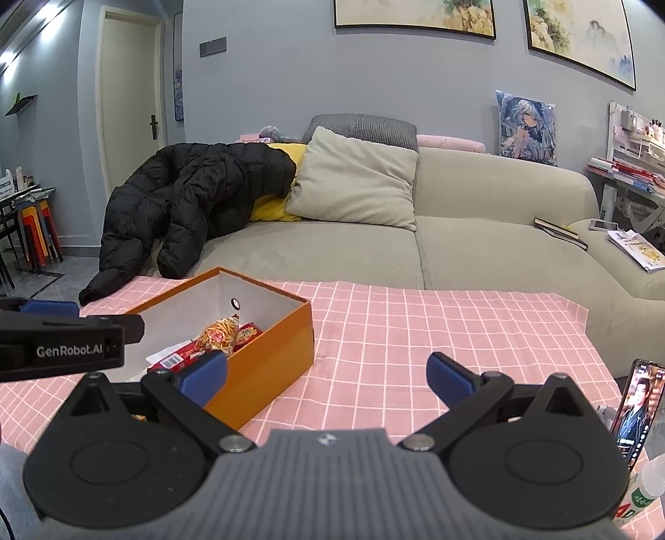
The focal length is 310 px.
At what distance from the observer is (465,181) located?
3.756 ft

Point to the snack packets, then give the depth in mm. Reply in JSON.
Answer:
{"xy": [220, 332], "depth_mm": 423}

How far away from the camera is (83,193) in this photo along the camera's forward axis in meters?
1.74

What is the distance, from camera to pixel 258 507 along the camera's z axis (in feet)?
0.13

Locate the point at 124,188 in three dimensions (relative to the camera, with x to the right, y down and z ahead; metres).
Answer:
(-0.668, -0.304, 0.833)

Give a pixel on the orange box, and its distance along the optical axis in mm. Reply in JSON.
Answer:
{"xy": [274, 353], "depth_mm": 382}

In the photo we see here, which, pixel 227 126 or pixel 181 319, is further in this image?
pixel 227 126

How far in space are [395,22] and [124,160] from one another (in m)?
2.26

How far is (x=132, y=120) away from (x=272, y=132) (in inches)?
67.75

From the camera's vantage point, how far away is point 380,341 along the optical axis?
516mm

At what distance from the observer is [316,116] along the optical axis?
131.0 cm

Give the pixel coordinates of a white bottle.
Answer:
(648,482)

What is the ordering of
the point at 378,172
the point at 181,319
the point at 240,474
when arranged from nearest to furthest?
the point at 240,474, the point at 181,319, the point at 378,172

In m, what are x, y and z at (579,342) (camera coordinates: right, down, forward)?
(0.494, 0.121, 0.456)

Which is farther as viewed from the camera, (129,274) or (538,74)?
(538,74)

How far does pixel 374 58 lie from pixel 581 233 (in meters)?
1.18

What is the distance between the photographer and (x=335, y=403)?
0.40 m

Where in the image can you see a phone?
(636, 411)

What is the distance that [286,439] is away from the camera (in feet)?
0.19

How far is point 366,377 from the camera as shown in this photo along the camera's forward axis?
443 mm

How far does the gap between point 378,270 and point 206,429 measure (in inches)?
28.63
